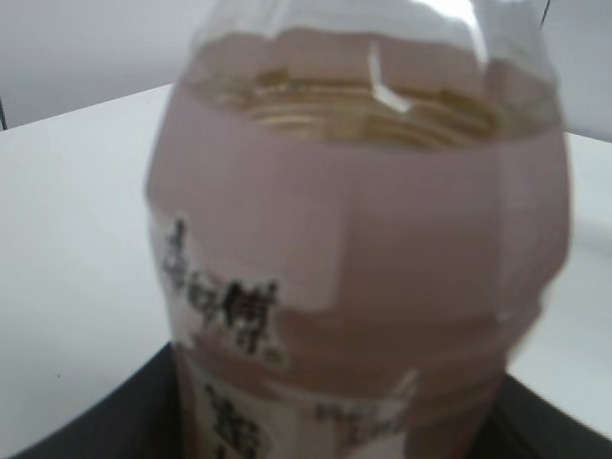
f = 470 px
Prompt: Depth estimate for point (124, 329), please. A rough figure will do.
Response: Around 25 cm.

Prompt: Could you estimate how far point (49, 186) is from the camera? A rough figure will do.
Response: The depth is 37 cm.

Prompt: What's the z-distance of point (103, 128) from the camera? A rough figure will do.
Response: I'd estimate 48 cm.

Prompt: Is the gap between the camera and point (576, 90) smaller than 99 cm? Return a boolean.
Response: true

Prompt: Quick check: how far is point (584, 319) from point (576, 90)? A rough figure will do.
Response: Estimated: 35 cm.

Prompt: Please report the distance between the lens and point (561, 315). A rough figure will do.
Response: 30 cm or so.

